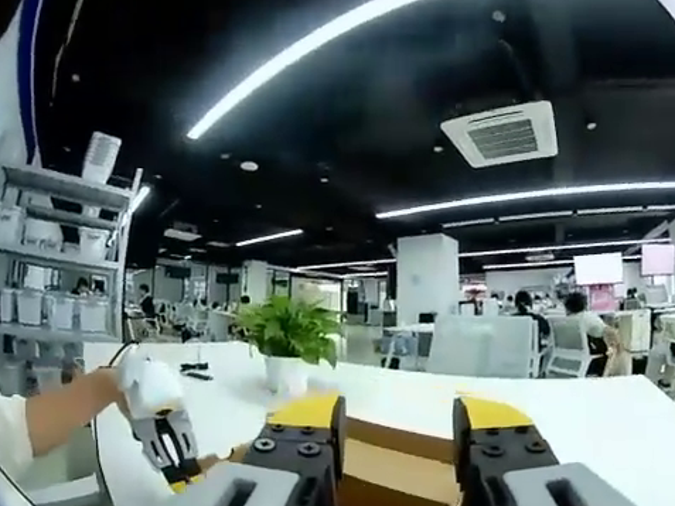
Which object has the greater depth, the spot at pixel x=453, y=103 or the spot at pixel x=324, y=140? The spot at pixel x=324, y=140.
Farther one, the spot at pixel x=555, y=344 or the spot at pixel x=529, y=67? The spot at pixel x=555, y=344.
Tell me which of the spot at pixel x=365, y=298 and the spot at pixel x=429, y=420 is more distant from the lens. The spot at pixel x=365, y=298.
